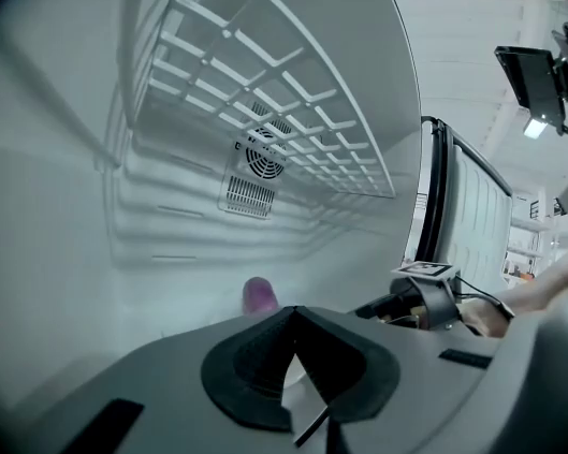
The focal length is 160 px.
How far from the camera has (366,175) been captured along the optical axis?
0.212m

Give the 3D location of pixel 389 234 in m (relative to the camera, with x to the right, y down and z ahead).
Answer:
(0.200, 0.014, 0.275)

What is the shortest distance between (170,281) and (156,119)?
200 mm

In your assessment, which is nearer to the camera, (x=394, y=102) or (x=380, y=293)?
(x=394, y=102)

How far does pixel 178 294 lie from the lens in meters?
0.198

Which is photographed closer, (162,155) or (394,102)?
(162,155)

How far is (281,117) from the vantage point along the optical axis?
128mm

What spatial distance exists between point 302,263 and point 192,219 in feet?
0.891

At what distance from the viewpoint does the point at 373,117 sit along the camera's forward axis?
9.98 inches

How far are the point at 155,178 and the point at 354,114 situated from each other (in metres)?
0.210

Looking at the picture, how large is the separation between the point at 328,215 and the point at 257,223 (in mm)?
172

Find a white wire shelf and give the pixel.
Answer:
[289,115]

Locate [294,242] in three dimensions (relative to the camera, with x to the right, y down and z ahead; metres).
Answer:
(0.024, 0.034, 0.364)

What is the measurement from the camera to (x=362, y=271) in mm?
300

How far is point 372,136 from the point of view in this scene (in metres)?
0.121

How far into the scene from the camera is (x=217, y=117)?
0.146m

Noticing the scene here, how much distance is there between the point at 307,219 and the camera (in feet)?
1.247

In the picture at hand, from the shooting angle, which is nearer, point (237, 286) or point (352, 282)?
point (237, 286)
